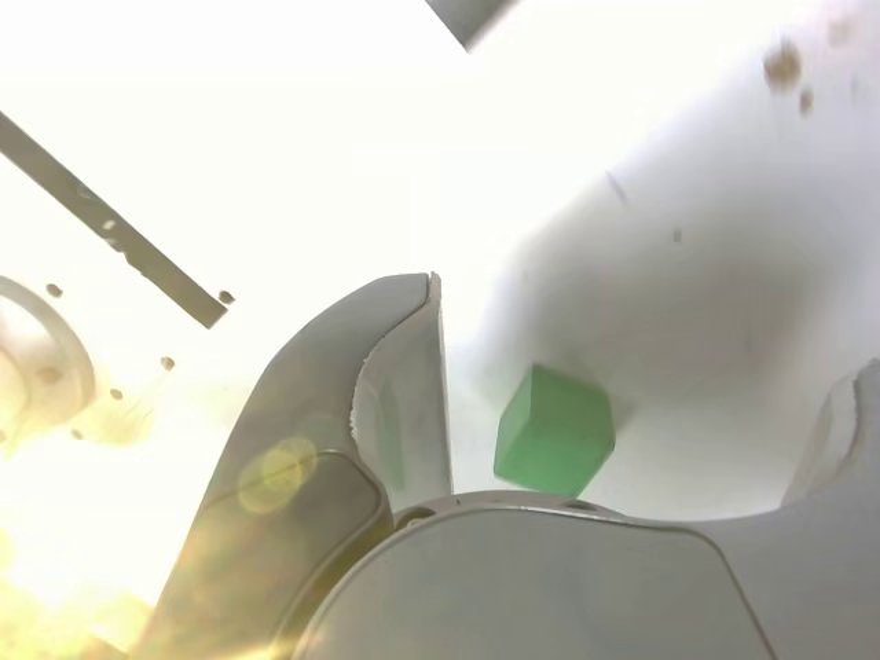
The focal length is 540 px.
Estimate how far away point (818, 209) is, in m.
0.199
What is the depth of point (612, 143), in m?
0.201
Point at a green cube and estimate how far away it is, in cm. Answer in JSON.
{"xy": [554, 443], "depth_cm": 23.1}
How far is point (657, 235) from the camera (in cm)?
21.5
